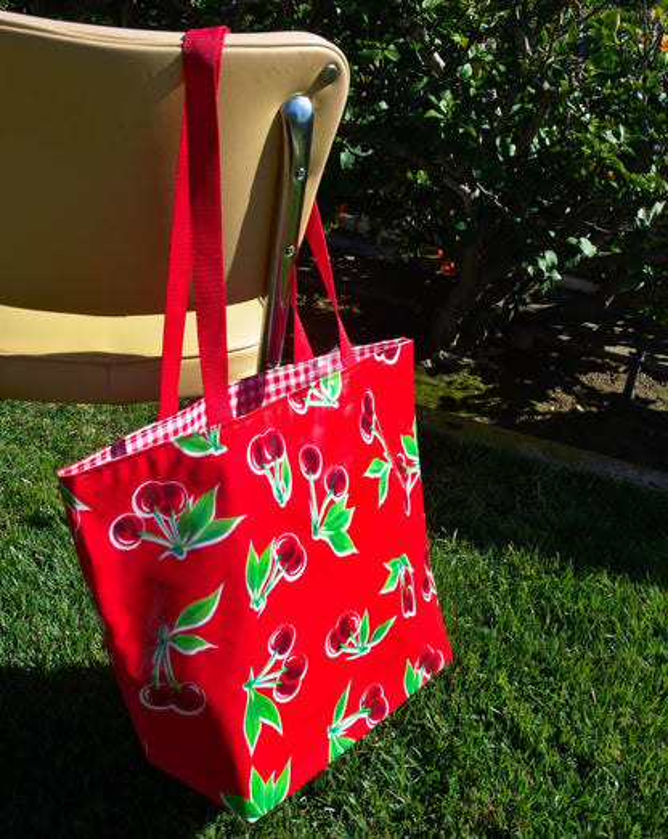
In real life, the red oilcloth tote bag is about sixty-three centimetres long.
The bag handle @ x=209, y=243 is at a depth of one hundred six centimetres.
